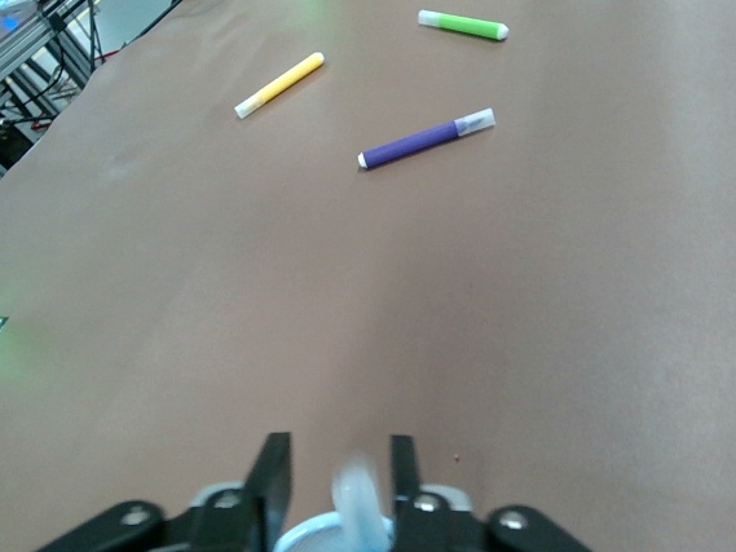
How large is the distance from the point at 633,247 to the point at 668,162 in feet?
0.284

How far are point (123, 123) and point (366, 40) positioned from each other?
0.372 meters

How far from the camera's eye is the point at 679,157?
1.218 ft

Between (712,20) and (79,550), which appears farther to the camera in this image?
(712,20)

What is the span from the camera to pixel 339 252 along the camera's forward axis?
426 millimetres

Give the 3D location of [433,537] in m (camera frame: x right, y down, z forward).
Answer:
(0.014, 0.055, 0.103)

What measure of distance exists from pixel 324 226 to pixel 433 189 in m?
0.103

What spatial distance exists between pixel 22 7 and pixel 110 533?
180.6 cm

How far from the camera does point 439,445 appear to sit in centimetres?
30.0

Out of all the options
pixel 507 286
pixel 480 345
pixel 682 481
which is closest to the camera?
pixel 682 481

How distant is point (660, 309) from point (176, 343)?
0.366m

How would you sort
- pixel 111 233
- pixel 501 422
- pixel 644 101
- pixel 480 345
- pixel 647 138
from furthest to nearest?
pixel 111 233 → pixel 644 101 → pixel 647 138 → pixel 480 345 → pixel 501 422

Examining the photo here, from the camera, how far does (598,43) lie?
19.11 inches

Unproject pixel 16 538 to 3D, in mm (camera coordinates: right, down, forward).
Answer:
(-254, 190, 360)

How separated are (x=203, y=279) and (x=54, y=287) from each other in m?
0.196

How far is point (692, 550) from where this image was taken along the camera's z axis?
0.757ft

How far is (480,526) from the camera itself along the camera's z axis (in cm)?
11.3

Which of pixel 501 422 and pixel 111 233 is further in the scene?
pixel 111 233

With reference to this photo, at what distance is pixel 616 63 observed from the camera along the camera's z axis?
1.503 ft

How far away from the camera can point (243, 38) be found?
2.539 feet

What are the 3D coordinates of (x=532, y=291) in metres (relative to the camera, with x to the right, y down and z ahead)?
(0.113, 0.011, 0.344)

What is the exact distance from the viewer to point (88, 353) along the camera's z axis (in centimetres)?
45.4

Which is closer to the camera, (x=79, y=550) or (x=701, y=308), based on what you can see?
(x=79, y=550)
